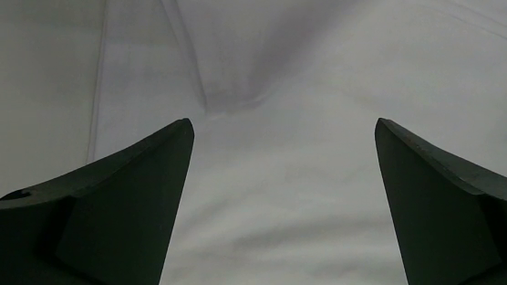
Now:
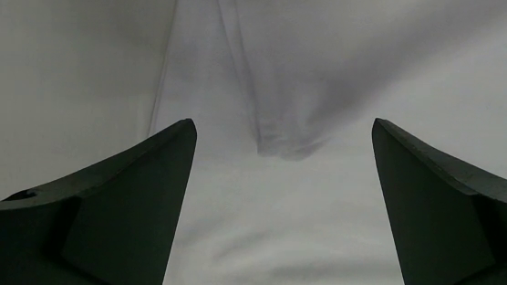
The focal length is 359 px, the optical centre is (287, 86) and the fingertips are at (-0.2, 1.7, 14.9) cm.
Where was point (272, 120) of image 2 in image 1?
[215, 80]
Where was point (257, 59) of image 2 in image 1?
[194, 22]
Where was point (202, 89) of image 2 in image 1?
[143, 58]
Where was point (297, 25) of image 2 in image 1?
out of view
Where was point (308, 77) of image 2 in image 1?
[245, 34]
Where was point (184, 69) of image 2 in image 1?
[123, 39]
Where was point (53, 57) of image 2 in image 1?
out of view
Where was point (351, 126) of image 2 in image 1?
[291, 79]
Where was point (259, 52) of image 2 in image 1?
[196, 16]
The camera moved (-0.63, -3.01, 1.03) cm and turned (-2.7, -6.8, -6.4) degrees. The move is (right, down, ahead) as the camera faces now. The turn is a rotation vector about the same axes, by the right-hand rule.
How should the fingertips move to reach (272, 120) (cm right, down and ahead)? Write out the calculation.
Same point in image 1: (215, 80)
Lens distortion: small
Without the rotation = (215, 80) rotated by (2.7, 6.8, 6.4) degrees = (260, 58)
Disparity in y = 58 - 120 = -62 px
Pixels from centre = 58 - 86 = -28 px
Depth = (focal length * move down - pixels from centre * move ahead) / disparity = (359 * (-3.01) - (-28) * 1.03) / (-62) = (-1080.59 - (-28.84)) / (-62) = -1051.75 / (-62) = 17.0 cm
Right of the camera = (x - centre x) * depth / focal length = (272 - 287) * 17.0 / 359 = -0.7 cm
Down from the camera = (y - centre y) * depth / focal length = (120 - 86) * 17.0 / 359 = 1.6 cm
From the fingertips = (right, down, depth) - fingertips = (-0.7, 1.6, 17.0) - (-0.2, 1.7, 14.9) = (-0.5, -0.1, 2.1) cm
Between the fingers? maybe
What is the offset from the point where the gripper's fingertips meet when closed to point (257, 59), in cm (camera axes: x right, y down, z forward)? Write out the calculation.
Same point in image 1: (194, 22)
Lens distortion: small
Without the rotation = (194, 22) rotated by (2.7, 6.8, 6.4) degrees = (246, -2)
Disparity in y = -2 - 59 = -61 px
Pixels from centre = -2 - 86 = -88 px
Depth = (focal length * move down - pixels from centre * move ahead) / disparity = (359 * (-3.01) - (-88) * 1.03) / (-61) = (-1080.59 - (-90.64)) / (-61) = -989.95 / (-61) = 16.2 cm
Right of the camera = (x - centre x) * depth / focal length = (257 - 287) * 16.2 / 359 = -1.4 cm
Down from the camera = (y - centre y) * depth / focal length = (59 - 86) * 16.2 / 359 = -1.2 cm
From the fingertips = (right, down, depth) - fingertips = (-1.4, -1.2, 16.2) - (-0.2, 1.7, 14.9) = (-1.2, -2.9, 1.3) cm
Between the fingers? no
